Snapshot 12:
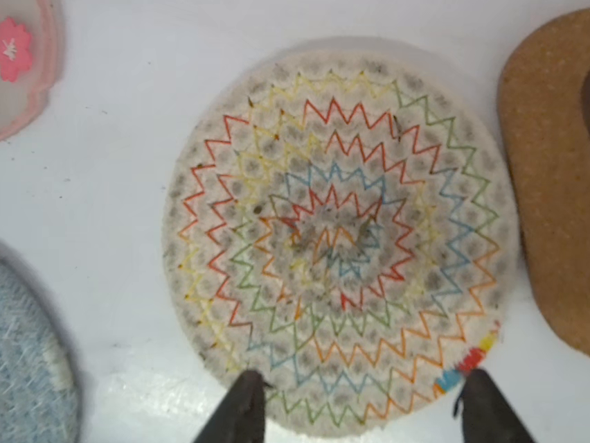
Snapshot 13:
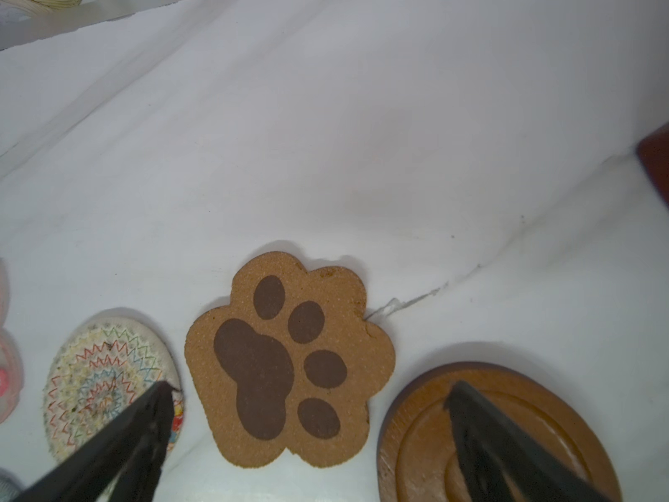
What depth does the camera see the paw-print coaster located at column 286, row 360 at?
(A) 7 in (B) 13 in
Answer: (A)
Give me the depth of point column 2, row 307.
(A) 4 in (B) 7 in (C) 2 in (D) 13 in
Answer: (B)
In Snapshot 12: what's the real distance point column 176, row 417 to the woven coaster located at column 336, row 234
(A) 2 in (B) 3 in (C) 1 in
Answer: (B)
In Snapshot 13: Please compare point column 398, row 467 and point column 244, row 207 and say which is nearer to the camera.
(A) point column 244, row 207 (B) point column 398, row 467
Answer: (B)
